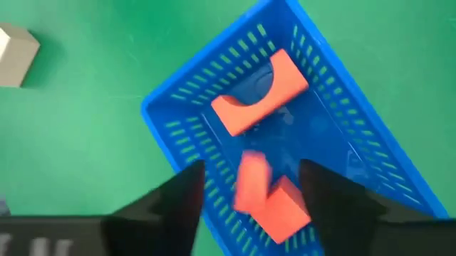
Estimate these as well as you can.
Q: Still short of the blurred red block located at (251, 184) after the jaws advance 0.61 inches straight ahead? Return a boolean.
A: True
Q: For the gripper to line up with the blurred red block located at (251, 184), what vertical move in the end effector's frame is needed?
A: 1.1 inches down.
